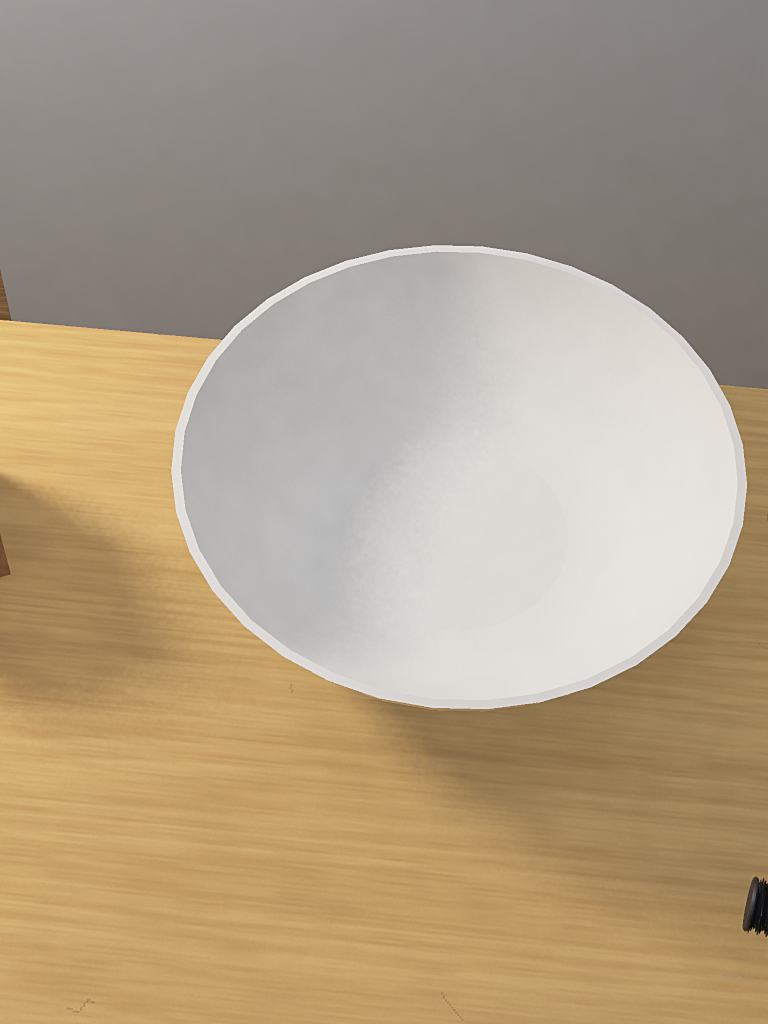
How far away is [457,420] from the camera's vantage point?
26.92 inches

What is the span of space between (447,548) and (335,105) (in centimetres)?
49.9

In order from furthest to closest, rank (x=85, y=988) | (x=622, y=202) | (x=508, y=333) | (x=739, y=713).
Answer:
(x=622, y=202) → (x=508, y=333) → (x=739, y=713) → (x=85, y=988)

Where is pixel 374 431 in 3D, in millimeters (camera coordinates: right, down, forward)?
(-3, -28, 680)

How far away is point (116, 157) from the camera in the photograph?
3.741 ft

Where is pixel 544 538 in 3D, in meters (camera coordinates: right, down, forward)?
(0.055, 0.009, 0.656)

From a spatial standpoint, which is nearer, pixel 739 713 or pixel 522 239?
pixel 739 713

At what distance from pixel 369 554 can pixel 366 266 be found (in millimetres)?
101

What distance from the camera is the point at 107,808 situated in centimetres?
60.1

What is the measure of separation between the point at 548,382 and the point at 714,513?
0.088 m

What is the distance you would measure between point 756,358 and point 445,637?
0.648 meters

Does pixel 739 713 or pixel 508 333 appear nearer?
pixel 739 713

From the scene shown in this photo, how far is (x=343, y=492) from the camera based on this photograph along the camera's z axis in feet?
2.185

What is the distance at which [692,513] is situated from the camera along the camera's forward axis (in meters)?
0.635

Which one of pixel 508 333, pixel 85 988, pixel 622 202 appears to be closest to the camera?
pixel 85 988

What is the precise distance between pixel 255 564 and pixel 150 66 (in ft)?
1.734

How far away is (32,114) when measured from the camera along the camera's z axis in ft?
3.670

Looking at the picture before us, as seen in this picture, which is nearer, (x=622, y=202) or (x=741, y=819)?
(x=741, y=819)

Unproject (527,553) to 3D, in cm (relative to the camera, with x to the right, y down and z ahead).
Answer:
(4.9, 1.4, 65.3)

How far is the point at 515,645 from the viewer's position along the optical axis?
2.069 ft

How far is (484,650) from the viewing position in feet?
2.066

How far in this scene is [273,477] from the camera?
65.8 cm

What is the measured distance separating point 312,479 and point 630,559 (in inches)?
4.43
